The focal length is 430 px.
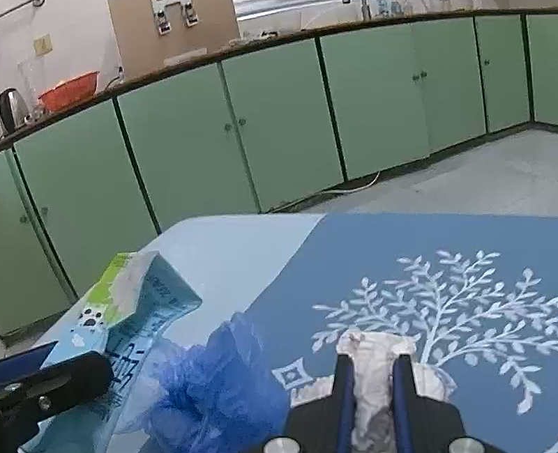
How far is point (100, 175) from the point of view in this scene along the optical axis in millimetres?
1555

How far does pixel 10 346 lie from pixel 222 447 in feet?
6.049

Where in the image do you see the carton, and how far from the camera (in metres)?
[120, 330], 0.193 metres

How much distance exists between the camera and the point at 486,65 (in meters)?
2.030

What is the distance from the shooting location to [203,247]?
550 millimetres

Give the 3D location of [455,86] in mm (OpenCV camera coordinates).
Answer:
(874, -749, 1995)

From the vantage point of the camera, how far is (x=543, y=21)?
6.195 feet

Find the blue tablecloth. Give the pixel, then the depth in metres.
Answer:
(547, 281), 0.292 metres

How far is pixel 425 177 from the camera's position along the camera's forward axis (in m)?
1.938

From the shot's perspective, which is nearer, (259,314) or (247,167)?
(259,314)

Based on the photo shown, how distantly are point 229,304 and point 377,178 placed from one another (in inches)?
69.53

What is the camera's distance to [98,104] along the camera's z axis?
1486mm

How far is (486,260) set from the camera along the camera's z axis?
13.59 inches

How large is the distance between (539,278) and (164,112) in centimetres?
155.2

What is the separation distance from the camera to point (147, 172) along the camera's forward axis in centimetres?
165.2

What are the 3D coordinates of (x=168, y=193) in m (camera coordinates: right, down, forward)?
(-0.455, -0.138, 1.707)

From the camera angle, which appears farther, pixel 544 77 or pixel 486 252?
pixel 544 77

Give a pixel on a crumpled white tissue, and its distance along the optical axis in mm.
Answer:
(372, 400), 115 mm

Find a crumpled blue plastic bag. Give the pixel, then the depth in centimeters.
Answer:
(217, 393), 21.6 centimeters

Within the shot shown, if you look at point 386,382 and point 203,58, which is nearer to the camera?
point 386,382

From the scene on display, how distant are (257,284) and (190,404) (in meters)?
0.194
